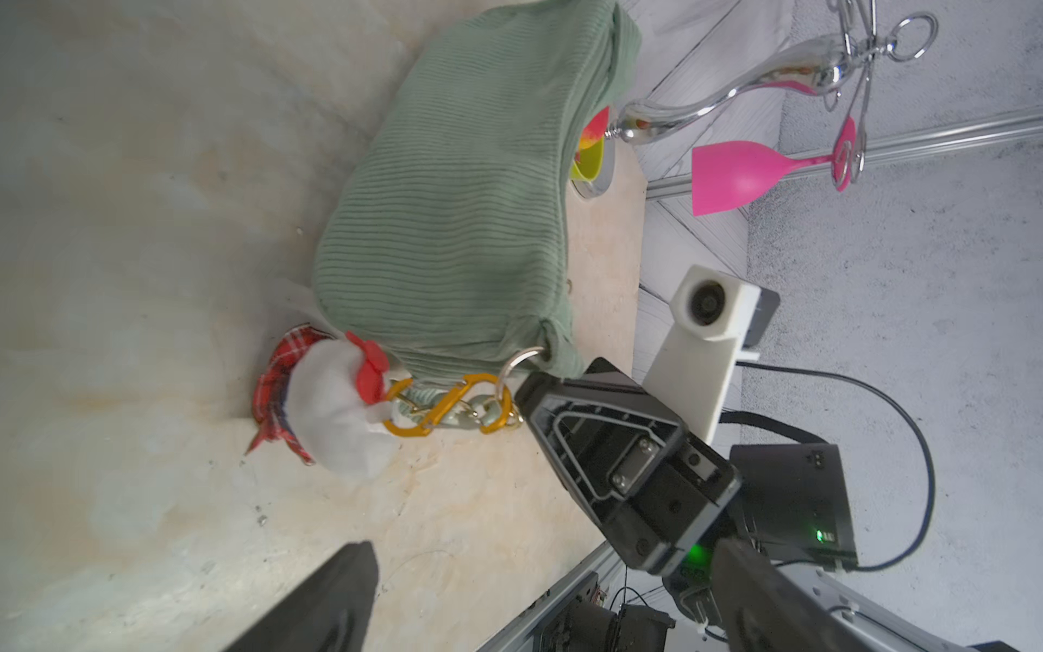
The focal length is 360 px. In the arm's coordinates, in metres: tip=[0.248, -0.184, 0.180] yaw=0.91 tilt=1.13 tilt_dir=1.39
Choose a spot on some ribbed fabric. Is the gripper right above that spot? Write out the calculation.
Ribbed fabric: at (440, 259)
Going straight down, the gripper lands at: (230, 454)
Gap right in the image ≈ 0.046 m
Gap up in the image ≈ 0.085 m
Image right, in the arm's axes = (cos(yaw), sin(yaw)) = (cos(0.91), sin(0.91)) = (0.614, 0.790)
Image up, in the arm's axes = (-sin(yaw), cos(yaw)) = (-0.790, 0.614)
Move = gap right × image right + gap up × image up = 0.046 × (0.614, 0.790) + 0.085 × (-0.790, 0.614) = (-0.039, 0.089) m
Goal = tip + move = (0.248, -0.184) + (-0.039, 0.089) = (0.209, -0.095) m
Distance to move = √((-0.039)² + 0.089²) = 0.097 m
Lined up (within 0.02 m)? 0.097 ≥ 0.02, so no
